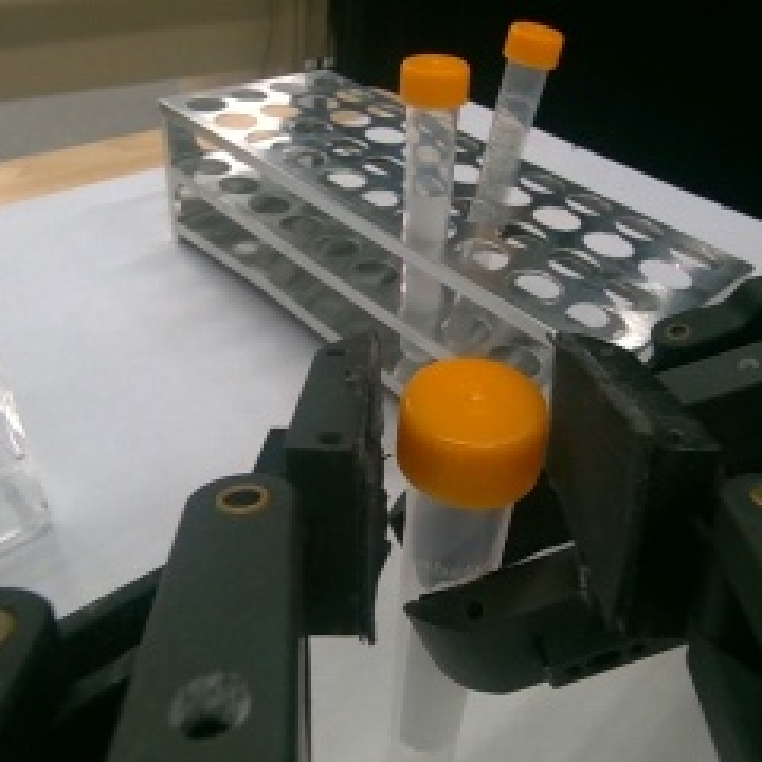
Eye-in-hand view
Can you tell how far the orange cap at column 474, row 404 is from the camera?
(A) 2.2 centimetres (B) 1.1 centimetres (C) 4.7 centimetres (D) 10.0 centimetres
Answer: D
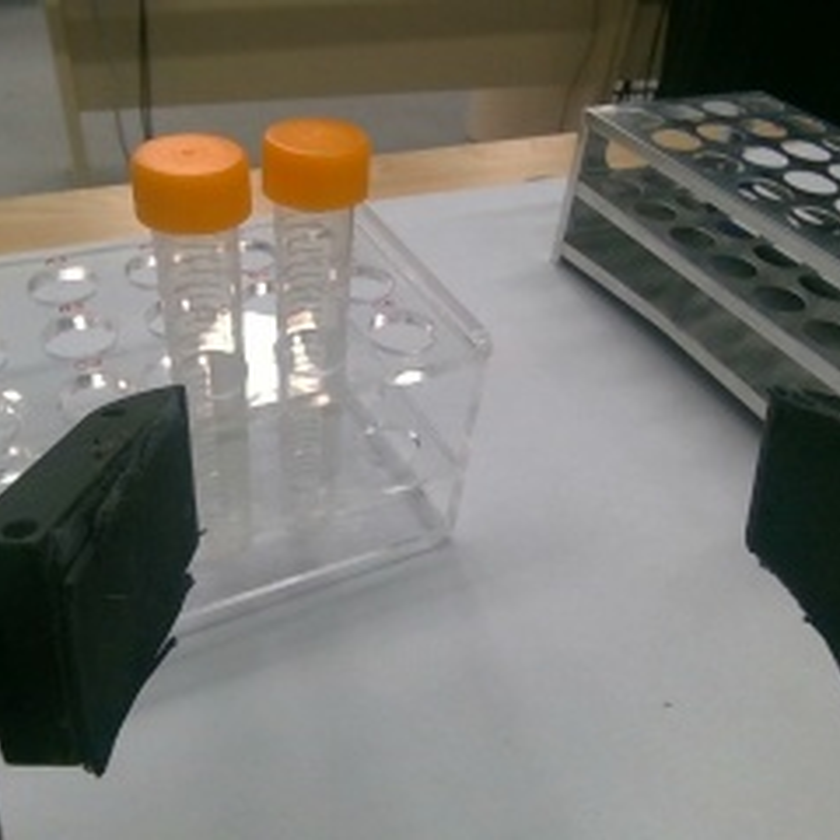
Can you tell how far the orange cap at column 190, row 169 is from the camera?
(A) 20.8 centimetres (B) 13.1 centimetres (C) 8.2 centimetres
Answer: B
